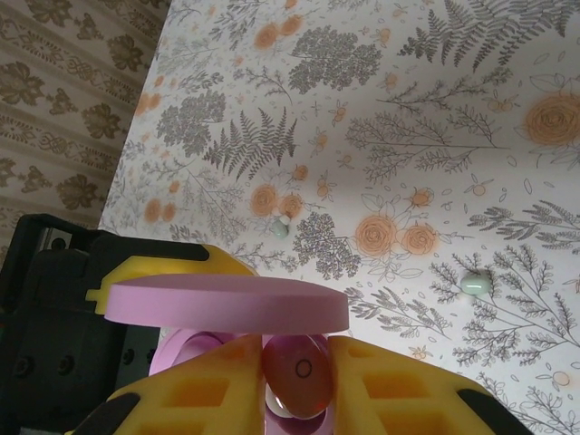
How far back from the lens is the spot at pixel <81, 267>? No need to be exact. 11 centimetres
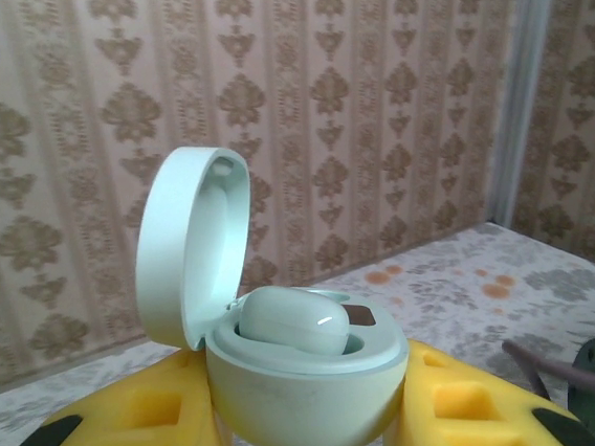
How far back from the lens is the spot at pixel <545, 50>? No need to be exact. 74 centimetres
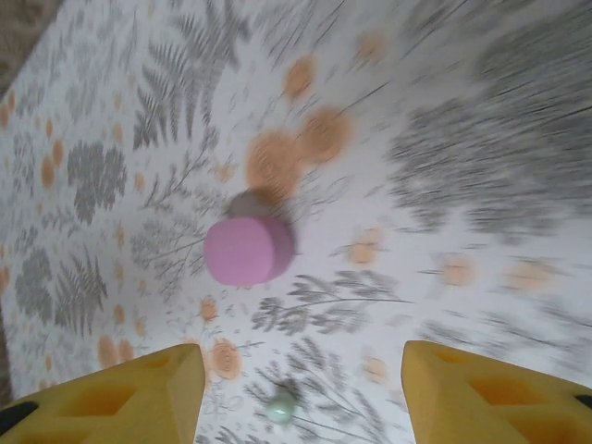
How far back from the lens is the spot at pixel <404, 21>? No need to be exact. 17 centimetres
